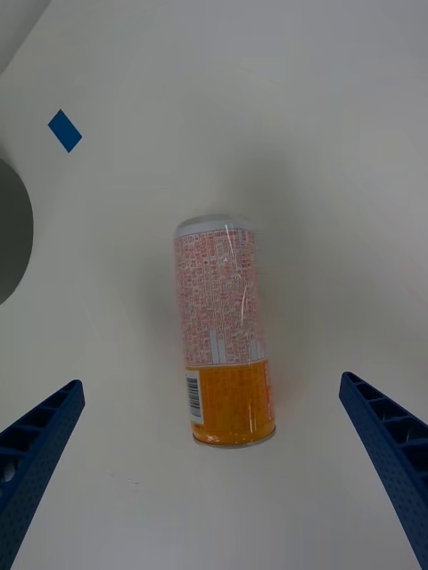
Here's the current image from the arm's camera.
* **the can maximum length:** 12.9 centimetres
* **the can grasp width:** 4.6 centimetres
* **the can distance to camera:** 19.7 centimetres
